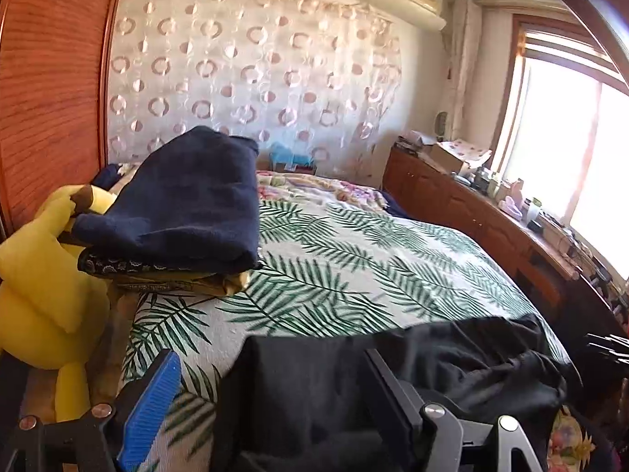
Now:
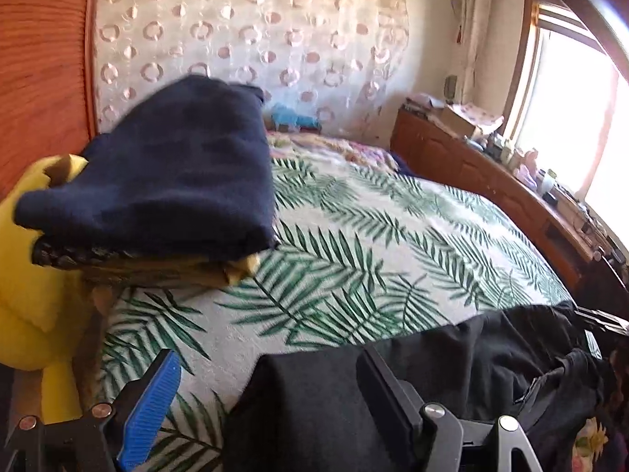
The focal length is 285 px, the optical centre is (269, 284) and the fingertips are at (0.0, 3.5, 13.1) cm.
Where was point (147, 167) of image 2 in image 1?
[166, 204]
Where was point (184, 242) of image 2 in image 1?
[197, 260]
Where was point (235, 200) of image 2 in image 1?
[232, 233]
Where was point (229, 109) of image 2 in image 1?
[229, 161]
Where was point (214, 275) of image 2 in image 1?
[216, 287]
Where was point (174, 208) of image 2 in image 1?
[191, 236]
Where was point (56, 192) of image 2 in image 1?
[102, 217]
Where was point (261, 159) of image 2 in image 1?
[252, 204]
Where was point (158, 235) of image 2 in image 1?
[180, 254]
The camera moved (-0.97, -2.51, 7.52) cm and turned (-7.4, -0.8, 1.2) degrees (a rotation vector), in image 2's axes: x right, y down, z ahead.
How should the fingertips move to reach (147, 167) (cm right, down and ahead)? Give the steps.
Same point in image 1: (166, 204)
Lens distortion: too large to triangulate
Depth ≈ 18.6 cm
Right of the camera ≈ -9.1 cm
Down from the camera ≈ -8.7 cm
From the fingertips = (right, down, depth) - fingertips = (-9.1, -8.7, 18.6) - (0.0, 3.5, 13.1) = (-9.1, -12.2, 5.5) cm
Would the fingertips close on that exact spot? no
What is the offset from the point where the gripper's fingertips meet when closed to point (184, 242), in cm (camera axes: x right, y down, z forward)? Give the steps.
Same point in image 1: (197, 260)
Lens distortion: small
With the camera's turn undone = (197, 260) rotated by (7.4, 0.8, -1.2) degrees = (199, 224)
Shift in y = 224 - 242 = -18 px
Pixels from centre = 224 - 284 = -60 px
Depth = (focal length × move down - pixels from centre × move ahead) / shift = (285 × (-2.51) - (-60) × 7.52) / (-18) = (-715.35 - (-451.2)) / (-18) = -264.15 / (-18) = 14.7 cm
Right of the camera ≈ -4.6 cm
Down from the camera ≈ -2.3 cm
From the fingertips = (right, down, depth) - fingertips = (-4.6, -2.3, 14.7) - (0.0, 3.5, 13.1) = (-4.6, -5.8, 1.6) cm
Would the fingertips close on that exact spot? no
